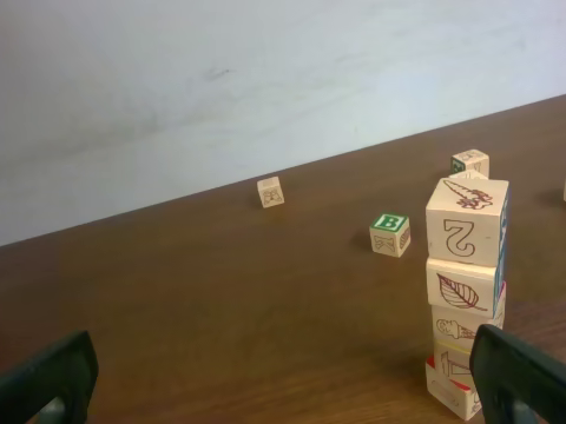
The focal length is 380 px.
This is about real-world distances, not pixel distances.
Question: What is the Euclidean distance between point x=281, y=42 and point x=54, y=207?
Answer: 448mm

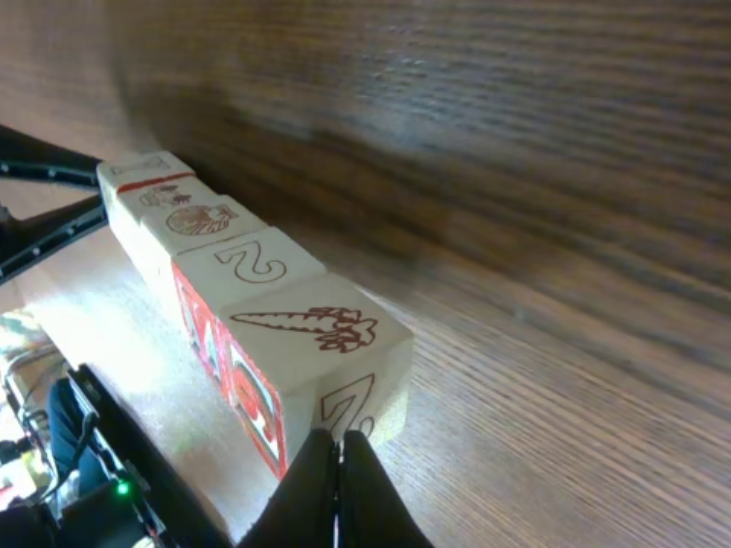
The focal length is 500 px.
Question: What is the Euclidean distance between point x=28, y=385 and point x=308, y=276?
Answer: 2411mm

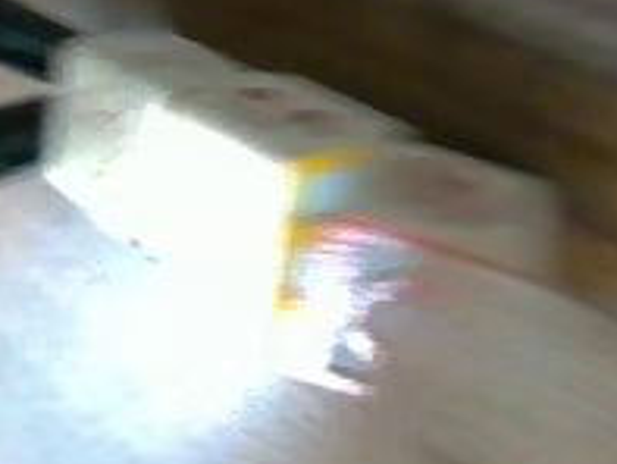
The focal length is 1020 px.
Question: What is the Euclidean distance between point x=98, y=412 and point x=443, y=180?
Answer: 144mm

